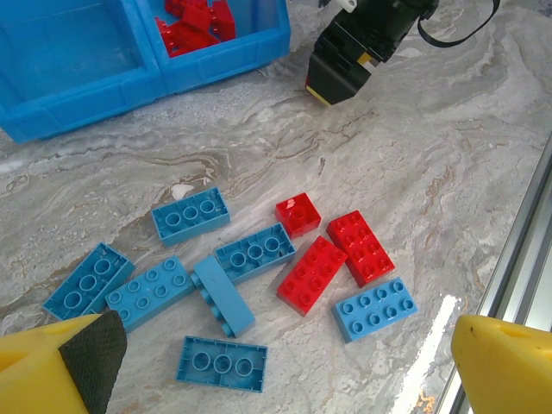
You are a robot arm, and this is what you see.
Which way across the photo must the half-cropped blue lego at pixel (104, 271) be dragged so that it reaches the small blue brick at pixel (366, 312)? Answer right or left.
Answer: right
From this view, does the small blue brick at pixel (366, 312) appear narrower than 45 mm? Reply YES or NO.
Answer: YES
